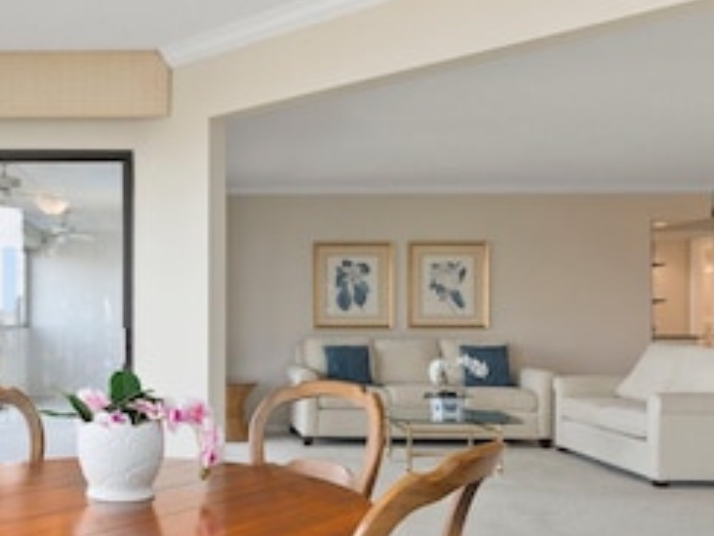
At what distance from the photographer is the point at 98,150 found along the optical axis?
14.4 ft

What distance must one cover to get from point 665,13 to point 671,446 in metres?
4.04

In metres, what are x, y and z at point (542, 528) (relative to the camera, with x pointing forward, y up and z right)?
(4.91, -1.46, 0.97)

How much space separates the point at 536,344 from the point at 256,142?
4.10 meters

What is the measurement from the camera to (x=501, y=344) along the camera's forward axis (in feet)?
29.4

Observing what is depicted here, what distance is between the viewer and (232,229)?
8797 millimetres

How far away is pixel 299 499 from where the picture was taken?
192 cm

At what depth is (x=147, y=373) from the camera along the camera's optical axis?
428 cm

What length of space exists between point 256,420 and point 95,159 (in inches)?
92.1

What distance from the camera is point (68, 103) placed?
4143mm

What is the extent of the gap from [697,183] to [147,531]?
834 centimetres

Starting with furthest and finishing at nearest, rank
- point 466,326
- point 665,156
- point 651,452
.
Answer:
point 466,326, point 665,156, point 651,452

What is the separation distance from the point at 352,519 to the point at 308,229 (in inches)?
283

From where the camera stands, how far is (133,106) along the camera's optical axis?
4.24m

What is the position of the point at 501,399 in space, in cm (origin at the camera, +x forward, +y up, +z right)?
(795, -120, 120)

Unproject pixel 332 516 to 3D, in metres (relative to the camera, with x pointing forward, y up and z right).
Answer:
(1.74, -0.52, -0.06)

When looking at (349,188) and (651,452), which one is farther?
(349,188)

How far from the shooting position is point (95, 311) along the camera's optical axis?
176 inches

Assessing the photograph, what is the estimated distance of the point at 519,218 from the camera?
919 cm

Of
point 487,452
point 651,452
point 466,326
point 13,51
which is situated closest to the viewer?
point 487,452

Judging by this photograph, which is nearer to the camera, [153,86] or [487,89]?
[153,86]

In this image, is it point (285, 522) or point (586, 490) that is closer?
point (285, 522)

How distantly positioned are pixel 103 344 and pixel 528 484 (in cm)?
324
